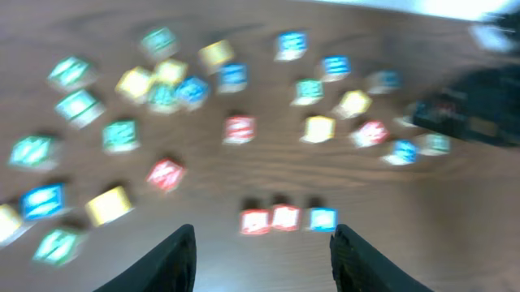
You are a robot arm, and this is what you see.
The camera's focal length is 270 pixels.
Q1. If only the left half of the picture were kept, would the yellow block at (171, 69) be cropped out?
A1. no

Q2. Which side edge of the image, right or left, would the red-faced block at (166, 173) reach first if pushed sideways along the shortest route out?
A2. left

Q3. If each half of the frame held a separate inventory, which half's inventory, left or right, would be missing the yellow block at (171, 69)?
A3. right

